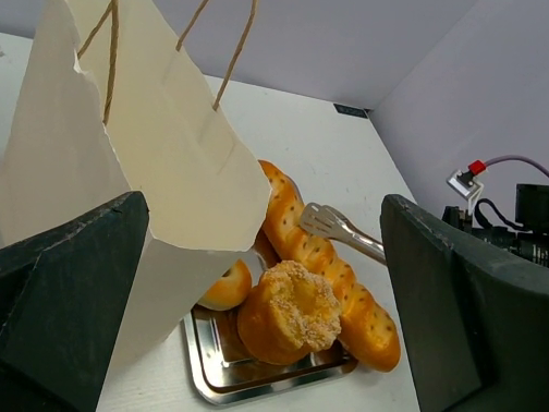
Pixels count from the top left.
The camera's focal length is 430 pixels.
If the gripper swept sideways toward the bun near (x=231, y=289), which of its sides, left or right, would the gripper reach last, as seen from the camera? left
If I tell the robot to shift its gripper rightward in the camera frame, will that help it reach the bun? no
